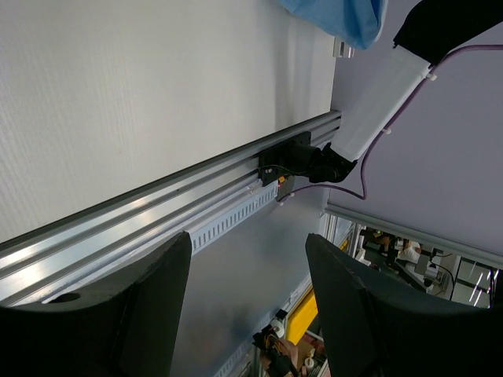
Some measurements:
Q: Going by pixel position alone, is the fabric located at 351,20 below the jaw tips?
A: No.
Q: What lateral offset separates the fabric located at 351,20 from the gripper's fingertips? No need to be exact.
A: That's 14 cm to the right.
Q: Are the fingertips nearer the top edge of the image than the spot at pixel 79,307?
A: Yes.
